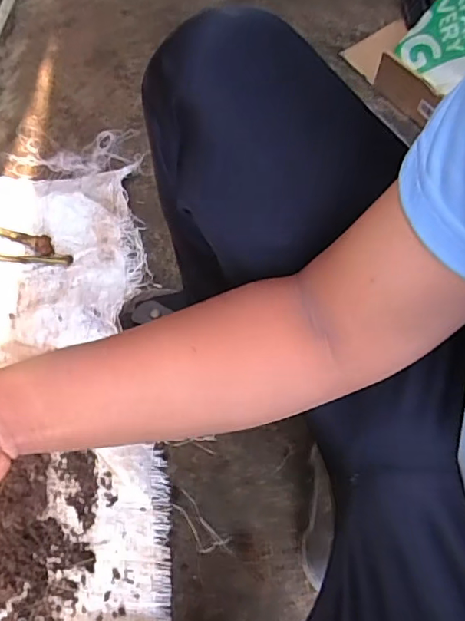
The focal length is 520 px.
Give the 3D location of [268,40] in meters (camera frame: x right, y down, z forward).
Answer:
(0.026, -0.200, 0.382)

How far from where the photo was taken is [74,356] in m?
0.338

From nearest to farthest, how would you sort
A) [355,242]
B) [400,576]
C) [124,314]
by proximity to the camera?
1. [355,242]
2. [400,576]
3. [124,314]

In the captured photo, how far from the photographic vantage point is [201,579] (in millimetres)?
674

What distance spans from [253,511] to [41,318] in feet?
1.341

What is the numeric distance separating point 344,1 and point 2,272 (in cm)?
84.5

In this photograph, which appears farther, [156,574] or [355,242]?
[156,574]

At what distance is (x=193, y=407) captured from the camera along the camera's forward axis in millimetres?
358

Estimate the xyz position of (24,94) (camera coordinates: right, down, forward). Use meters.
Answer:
(-0.388, -0.402, 0.928)

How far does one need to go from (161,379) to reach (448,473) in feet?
0.704

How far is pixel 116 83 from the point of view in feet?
3.131

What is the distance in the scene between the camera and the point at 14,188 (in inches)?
33.43

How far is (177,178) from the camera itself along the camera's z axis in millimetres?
400

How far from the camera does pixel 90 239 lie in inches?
32.72

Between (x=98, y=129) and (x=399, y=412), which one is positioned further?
(x=98, y=129)

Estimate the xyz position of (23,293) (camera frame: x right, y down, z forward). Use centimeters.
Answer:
(-32.4, -2.7, 78.5)

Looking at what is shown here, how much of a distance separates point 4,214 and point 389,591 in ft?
2.456

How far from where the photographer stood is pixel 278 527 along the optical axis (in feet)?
2.333

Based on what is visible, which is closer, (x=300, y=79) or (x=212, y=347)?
(x=212, y=347)

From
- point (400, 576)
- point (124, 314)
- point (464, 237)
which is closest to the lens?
point (464, 237)

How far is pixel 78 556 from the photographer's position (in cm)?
66.5

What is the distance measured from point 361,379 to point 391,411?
0.048 meters

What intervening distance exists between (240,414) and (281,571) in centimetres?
41.1
